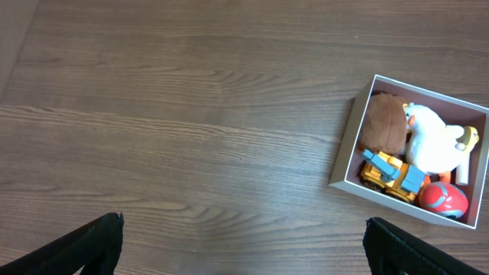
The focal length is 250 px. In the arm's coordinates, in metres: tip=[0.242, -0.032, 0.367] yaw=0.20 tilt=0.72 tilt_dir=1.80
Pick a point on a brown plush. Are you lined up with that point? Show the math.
Brown plush: pixel (384, 127)
Going straight down, the gripper lands at: (251, 208)
Gap right in the image ≈ 0.214 m
Gap up in the image ≈ 0.129 m
Image right, in the arm's axes = (cos(yaw), sin(yaw)) = (cos(0.20), sin(0.20)) = (0.980, 0.199)
Image up, in the arm's axes = (-sin(yaw), cos(yaw)) = (-0.199, 0.980)
Move = gap right × image right + gap up × image up = 0.214 × (0.980, 0.199) + 0.129 × (-0.199, 0.980) = (0.184, 0.169) m
Target = tip + move = (0.242, -0.032) + (0.184, 0.169) = (0.426, 0.137) m
Length of the move = √(0.184² + 0.169²) = 0.250 m
Lined up (within 0.02 m)? 0.250 ≥ 0.02, so no
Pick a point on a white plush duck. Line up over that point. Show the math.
White plush duck: pixel (433, 149)
Going straight down, the gripper lands at: (251, 208)
Gap right in the image ≈ 0.300 m
Gap up in the image ≈ 0.096 m
Image right, in the arm's axes = (cos(yaw), sin(yaw)) = (cos(0.20), sin(0.20)) = (0.980, 0.199)
Image up, in the arm's axes = (-sin(yaw), cos(yaw)) = (-0.199, 0.980)
Move = gap right × image right + gap up × image up = 0.300 × (0.980, 0.199) + 0.096 × (-0.199, 0.980) = (0.275, 0.154) m
Target = tip + move = (0.242, -0.032) + (0.275, 0.154) = (0.517, 0.122) m
Length of the move = √(0.275² + 0.154²) = 0.315 m
Lined up already (within 0.02 m)? 0.315 ≥ 0.02, so no
